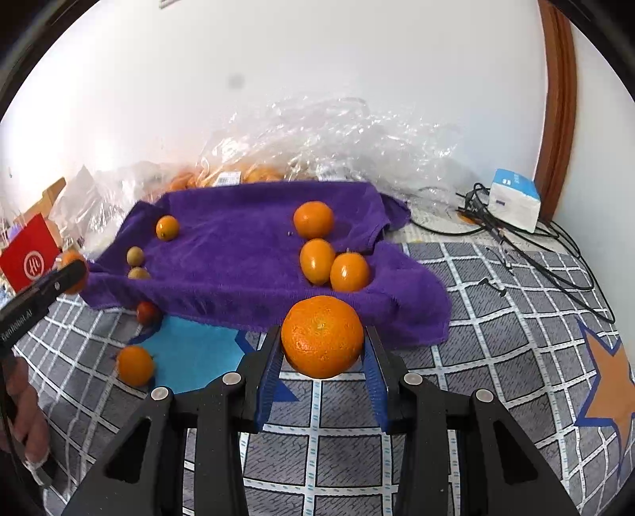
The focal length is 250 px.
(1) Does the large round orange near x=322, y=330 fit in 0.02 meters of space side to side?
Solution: nope
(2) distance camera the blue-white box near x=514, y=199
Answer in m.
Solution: The blue-white box near x=514, y=199 sits about 0.269 meters away.
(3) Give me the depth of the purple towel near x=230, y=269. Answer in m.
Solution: Its depth is about 0.230 meters.
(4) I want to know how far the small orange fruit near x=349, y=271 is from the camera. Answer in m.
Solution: Somewhere near 0.184 meters.
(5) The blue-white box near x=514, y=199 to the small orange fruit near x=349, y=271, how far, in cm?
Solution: Straight line: 29.9 centimeters.
